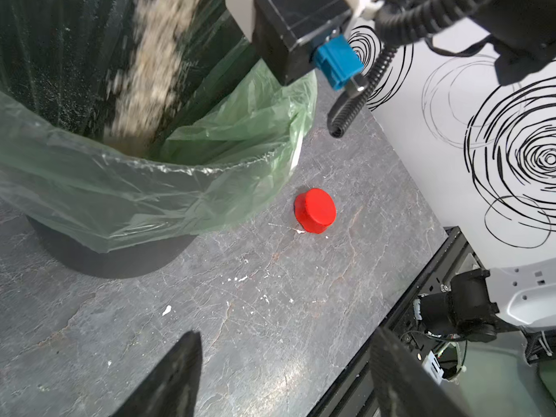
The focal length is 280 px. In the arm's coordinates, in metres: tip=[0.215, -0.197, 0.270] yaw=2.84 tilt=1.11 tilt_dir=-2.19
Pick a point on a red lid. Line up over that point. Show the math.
Red lid: pixel (314, 204)
Spot straight below the gripper: (151, 356)
Offset right in the picture ~ 0.201 m
Offset up in the picture ~ 0.204 m
Picture right, in the arm's axes = (cos(yaw), sin(yaw)) = (cos(2.84), sin(2.84)) = (-0.955, 0.297)
Picture up, in the arm's axes = (-sin(yaw), cos(yaw)) = (-0.297, -0.955)
Move = offset right * picture right + offset up * picture up = 0.201 * (-0.955, 0.297) + 0.204 * (-0.297, -0.955) = (-0.253, -0.135) m
Target = tip + move = (0.215, -0.197) + (-0.253, -0.135) = (-0.038, -0.332) m
Distance to move = sqrt((-0.253)**2 + (-0.135)**2) = 0.287 m
Lined up before the move (within 0.02 m)? 0.287 >= 0.02, so no
